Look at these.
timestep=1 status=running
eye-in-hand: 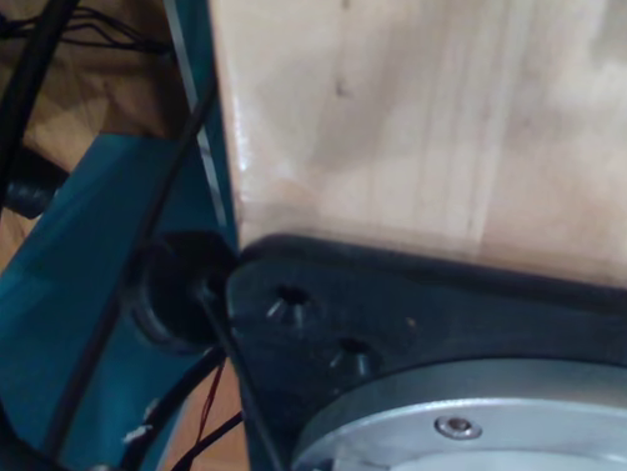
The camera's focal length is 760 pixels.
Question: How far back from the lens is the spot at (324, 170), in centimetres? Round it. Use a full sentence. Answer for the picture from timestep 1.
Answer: The camera's distance to the spot at (324, 170) comes out to 12 cm.

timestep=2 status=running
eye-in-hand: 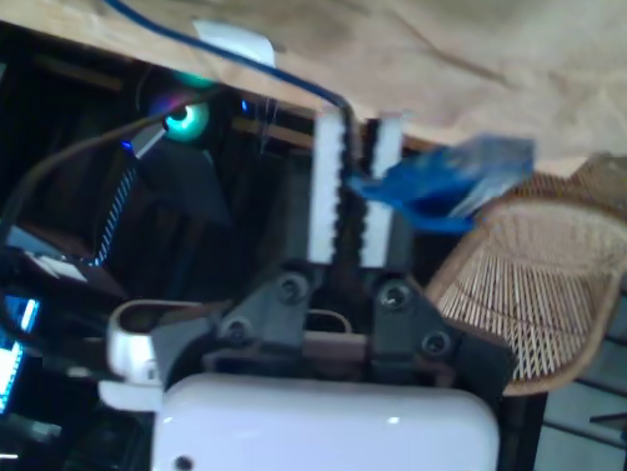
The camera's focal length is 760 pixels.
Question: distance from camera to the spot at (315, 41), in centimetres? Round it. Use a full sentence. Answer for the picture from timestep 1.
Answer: The spot at (315, 41) appears at a camera distance of 11 cm.

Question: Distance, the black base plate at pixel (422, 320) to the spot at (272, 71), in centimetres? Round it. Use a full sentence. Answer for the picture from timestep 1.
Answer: As the crow flies, the black base plate at pixel (422, 320) to the spot at (272, 71) is 5 cm.

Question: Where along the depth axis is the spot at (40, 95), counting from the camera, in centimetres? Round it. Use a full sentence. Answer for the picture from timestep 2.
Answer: Measured from the camera, the spot at (40, 95) is 215 cm away.

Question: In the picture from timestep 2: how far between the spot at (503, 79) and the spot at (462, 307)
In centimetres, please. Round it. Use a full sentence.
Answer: A string stretched from the spot at (503, 79) to the spot at (462, 307) would measure 173 cm.

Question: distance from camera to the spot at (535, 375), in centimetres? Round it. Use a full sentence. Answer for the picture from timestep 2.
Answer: The z-distance from the camera to the spot at (535, 375) is 204 cm.

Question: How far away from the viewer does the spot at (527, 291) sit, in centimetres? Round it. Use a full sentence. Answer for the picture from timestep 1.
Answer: The spot at (527, 291) has a depth from the camera of 12 cm.

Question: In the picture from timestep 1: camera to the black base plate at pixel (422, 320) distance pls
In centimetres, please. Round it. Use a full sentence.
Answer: The z-distance from the camera to the black base plate at pixel (422, 320) is 13 cm.

